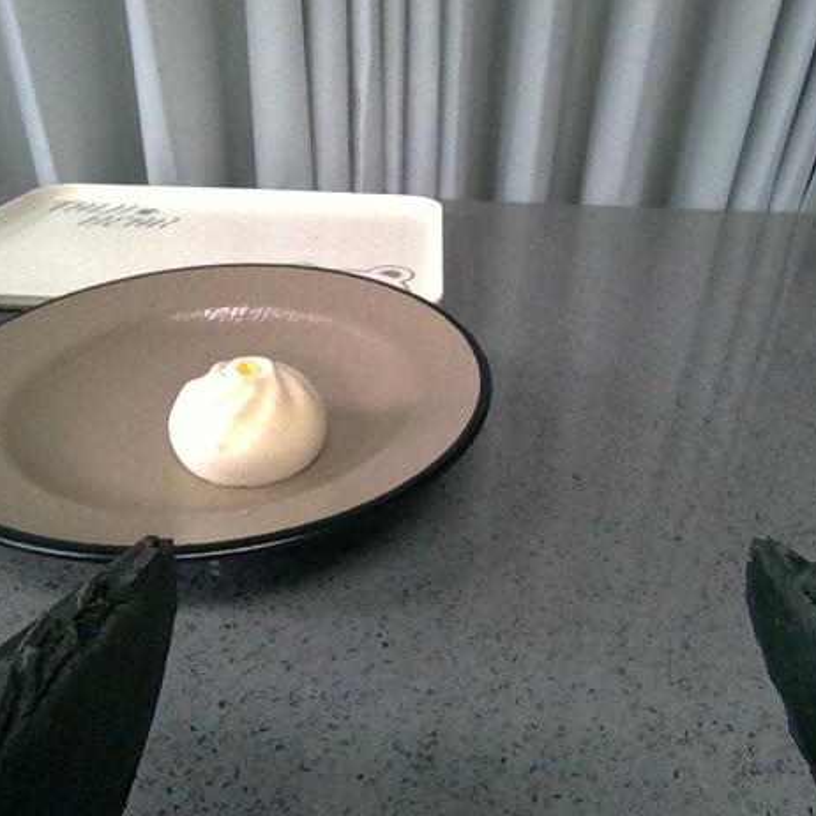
Question: For the plate seen at (32,437), what's the left/right correction for the gripper? Measure in millimeters. Leave out the unit. Count left as positive.
Answer: 149

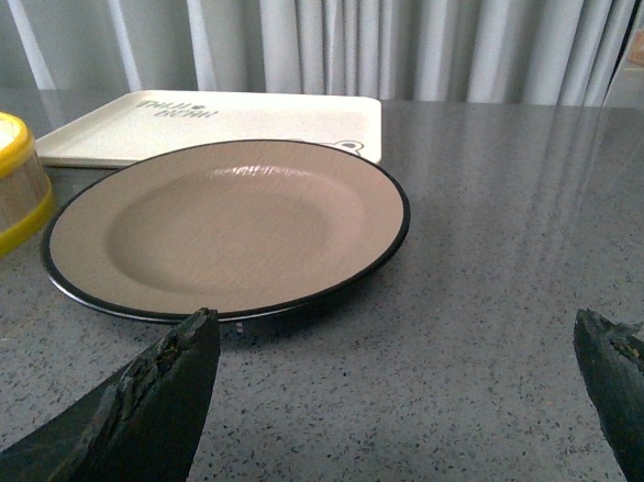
Question: For the plate seen at (250,228), what's the left/right correction for the gripper? Measure in millimeters. Leave out the unit. Count left as positive.
Answer: 84

